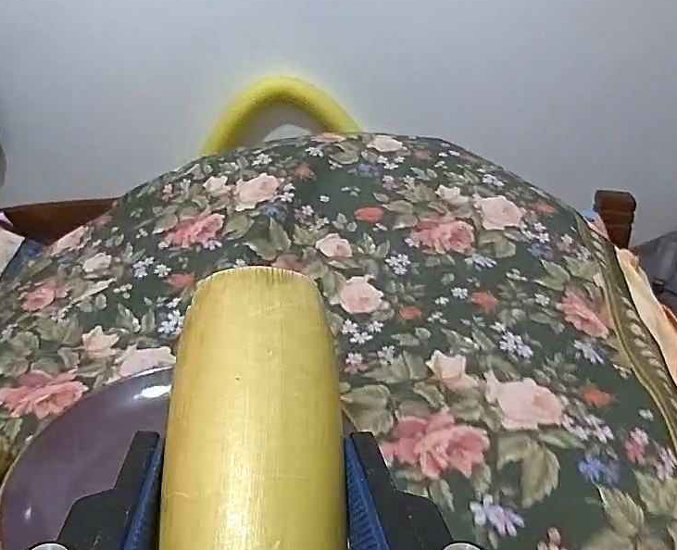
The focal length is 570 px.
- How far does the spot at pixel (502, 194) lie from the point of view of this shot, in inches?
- About 23.6 inches from the camera.
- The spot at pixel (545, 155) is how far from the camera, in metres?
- 1.454 metres or so.
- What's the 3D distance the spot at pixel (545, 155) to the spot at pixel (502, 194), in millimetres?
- About 966 millimetres apart.
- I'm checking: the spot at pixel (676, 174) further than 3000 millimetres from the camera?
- no
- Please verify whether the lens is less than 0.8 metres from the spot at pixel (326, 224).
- yes
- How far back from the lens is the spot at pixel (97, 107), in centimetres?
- Looks like 145.5 centimetres.
